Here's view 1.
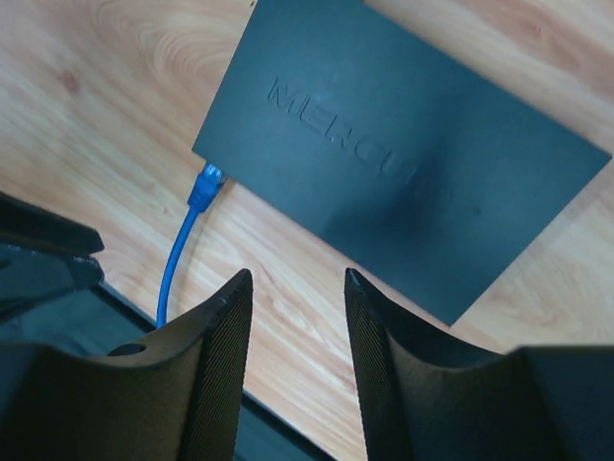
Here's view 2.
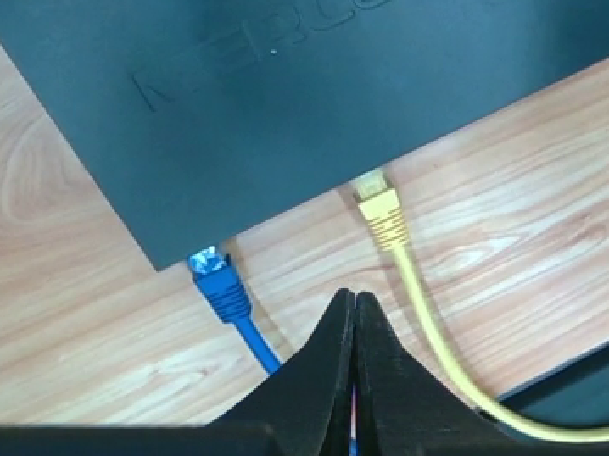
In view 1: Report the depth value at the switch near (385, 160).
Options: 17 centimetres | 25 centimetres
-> 17 centimetres
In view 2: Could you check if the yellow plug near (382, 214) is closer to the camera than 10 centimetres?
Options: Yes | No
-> No
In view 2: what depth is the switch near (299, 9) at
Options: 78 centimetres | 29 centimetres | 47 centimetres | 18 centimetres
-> 18 centimetres
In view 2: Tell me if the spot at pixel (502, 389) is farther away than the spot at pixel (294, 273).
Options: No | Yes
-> Yes
